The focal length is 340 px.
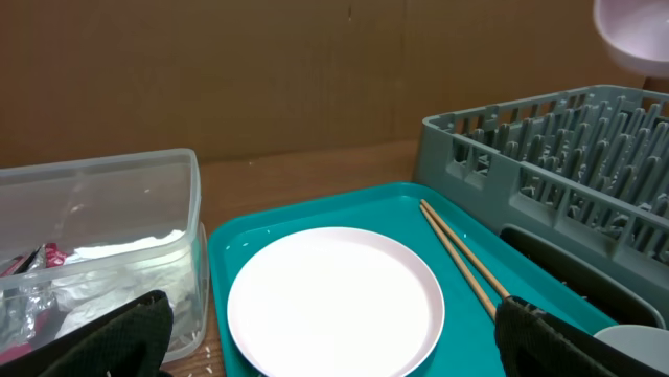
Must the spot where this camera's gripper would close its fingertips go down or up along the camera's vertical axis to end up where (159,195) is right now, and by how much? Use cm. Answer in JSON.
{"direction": "up", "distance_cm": 2.7}

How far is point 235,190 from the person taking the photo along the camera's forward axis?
0.503 m

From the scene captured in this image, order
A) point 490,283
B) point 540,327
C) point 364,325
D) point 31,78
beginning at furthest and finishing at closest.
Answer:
point 31,78 > point 490,283 > point 364,325 > point 540,327

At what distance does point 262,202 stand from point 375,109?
0.949 ft

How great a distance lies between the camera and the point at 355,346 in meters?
0.271

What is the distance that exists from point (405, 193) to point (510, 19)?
1.386ft

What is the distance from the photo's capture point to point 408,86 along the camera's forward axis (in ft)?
2.063

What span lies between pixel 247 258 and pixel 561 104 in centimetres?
61.0

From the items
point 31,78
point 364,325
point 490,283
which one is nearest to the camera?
point 364,325

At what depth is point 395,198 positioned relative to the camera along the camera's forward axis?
0.474 metres

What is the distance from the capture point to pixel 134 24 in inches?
18.29

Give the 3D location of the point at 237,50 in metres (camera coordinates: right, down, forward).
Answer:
(-0.150, -0.212, 0.518)

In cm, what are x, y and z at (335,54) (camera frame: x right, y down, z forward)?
(-0.2, -22.3, 56.2)

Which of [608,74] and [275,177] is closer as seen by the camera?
[275,177]

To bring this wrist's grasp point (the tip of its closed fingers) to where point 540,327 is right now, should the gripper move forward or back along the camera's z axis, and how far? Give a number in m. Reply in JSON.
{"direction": "back", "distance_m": 0.019}

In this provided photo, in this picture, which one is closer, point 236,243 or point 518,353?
point 518,353

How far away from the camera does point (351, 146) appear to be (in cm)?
65.1

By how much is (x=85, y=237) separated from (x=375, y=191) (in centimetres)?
34.8

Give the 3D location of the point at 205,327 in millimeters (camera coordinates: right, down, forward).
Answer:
(-110, 116, 284)

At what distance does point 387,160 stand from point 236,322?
0.397 m

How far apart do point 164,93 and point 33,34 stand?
16.3cm

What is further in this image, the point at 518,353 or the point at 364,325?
the point at 364,325

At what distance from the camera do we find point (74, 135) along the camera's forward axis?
509 mm

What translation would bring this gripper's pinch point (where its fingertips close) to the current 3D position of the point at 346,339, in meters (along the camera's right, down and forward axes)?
(0.010, 0.088, 0.180)

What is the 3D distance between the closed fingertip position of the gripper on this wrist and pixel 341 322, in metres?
0.211

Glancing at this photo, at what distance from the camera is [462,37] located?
615mm

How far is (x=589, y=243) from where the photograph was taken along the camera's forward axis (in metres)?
0.310
